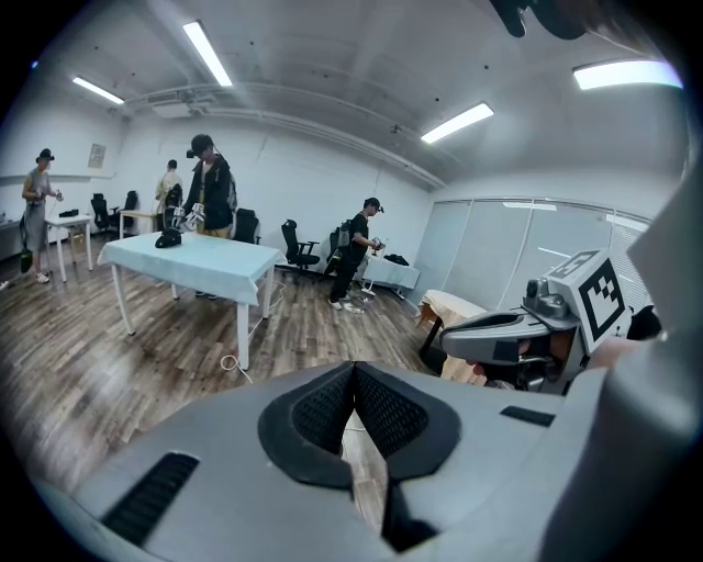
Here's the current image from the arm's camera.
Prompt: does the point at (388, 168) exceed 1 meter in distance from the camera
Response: Yes.

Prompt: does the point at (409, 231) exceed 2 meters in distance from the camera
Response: Yes.

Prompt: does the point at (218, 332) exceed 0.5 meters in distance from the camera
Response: Yes.

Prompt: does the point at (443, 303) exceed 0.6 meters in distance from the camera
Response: Yes.

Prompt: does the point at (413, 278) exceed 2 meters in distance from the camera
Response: Yes.

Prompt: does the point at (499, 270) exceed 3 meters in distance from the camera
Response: No.

